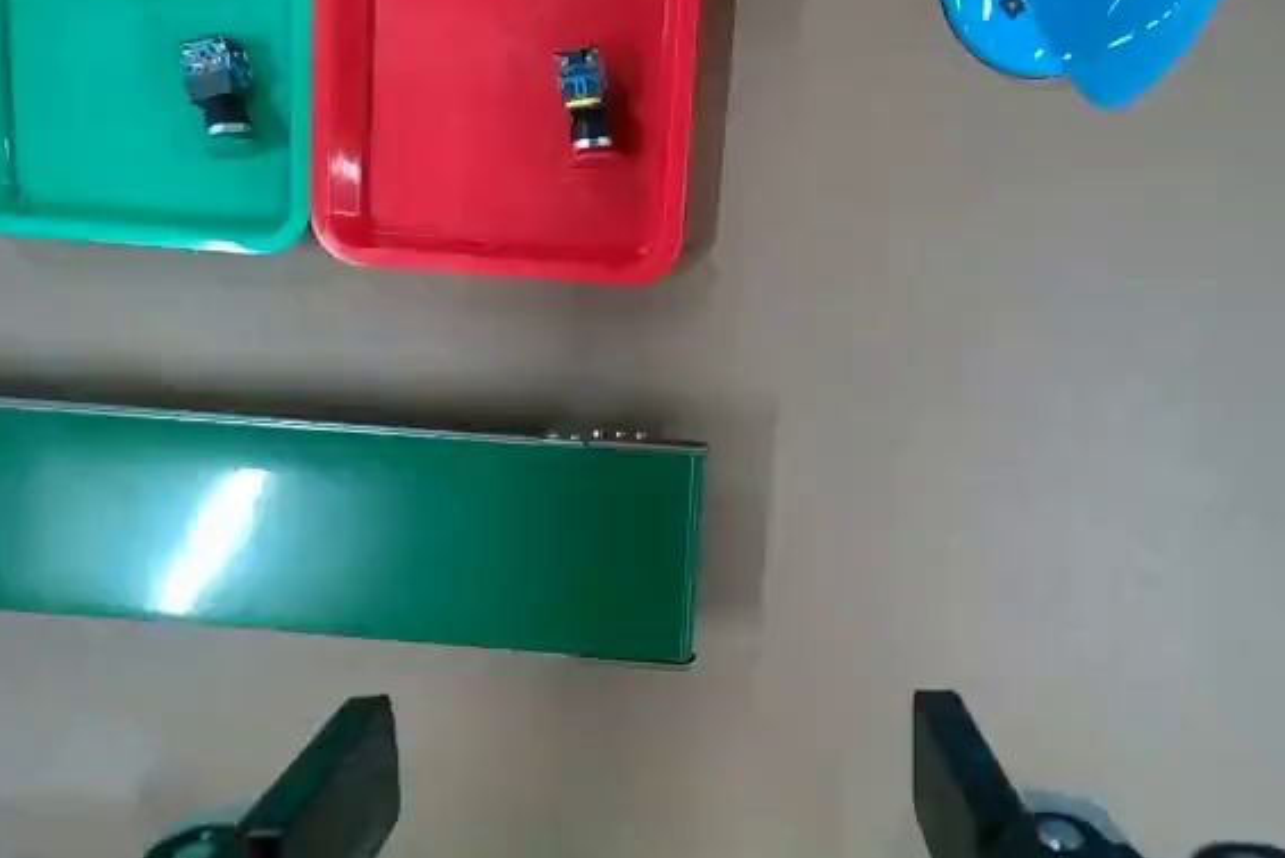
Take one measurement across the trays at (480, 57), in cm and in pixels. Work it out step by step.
Actual size: about 26.3 cm
Opposite edges: (314, 54), (696, 62)
Size in pixels = sqrt((696 - 314)^2 + (62 - 54)^2) = 382 px
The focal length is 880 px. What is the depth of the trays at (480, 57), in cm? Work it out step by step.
Distance = focal length * actual size / size in pixels = 880 * 26.3 / 382 = 60.6 cm
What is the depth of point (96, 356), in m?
0.670
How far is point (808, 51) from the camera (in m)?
0.621
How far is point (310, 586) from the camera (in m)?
0.613
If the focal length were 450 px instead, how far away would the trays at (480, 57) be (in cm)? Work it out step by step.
Distance = focal length * actual size / size in pixels = 450 * 26.3 / 382 = 31.0 cm
